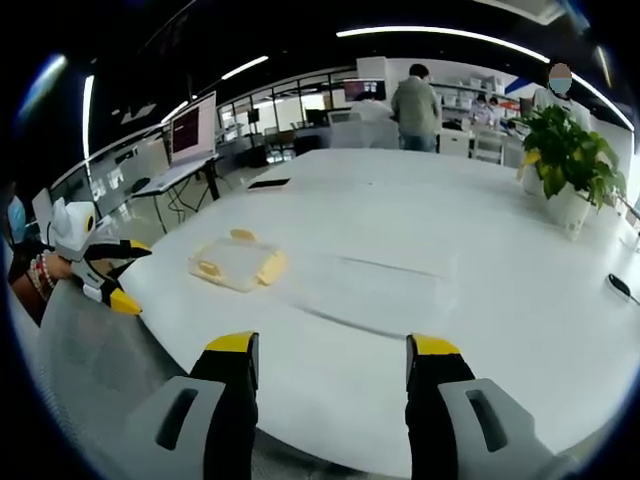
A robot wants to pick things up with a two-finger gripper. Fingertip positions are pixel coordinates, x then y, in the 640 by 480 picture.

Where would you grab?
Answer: [[244, 252], [260, 235]]

